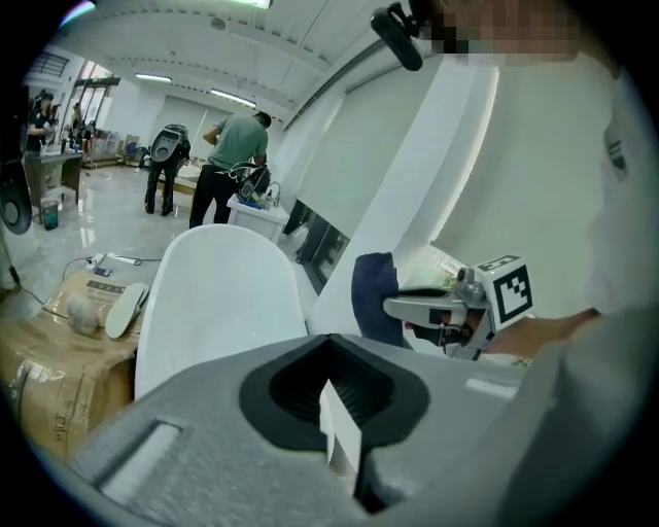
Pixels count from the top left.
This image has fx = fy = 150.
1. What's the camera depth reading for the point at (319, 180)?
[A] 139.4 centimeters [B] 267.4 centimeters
[A]
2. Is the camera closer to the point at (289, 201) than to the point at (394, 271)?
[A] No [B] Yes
[A]
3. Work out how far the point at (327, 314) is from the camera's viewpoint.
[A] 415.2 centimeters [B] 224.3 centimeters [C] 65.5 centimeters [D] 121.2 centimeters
[C]
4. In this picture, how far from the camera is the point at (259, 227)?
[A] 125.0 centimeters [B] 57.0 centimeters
[A]
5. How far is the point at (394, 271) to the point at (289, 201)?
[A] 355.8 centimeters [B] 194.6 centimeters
[B]
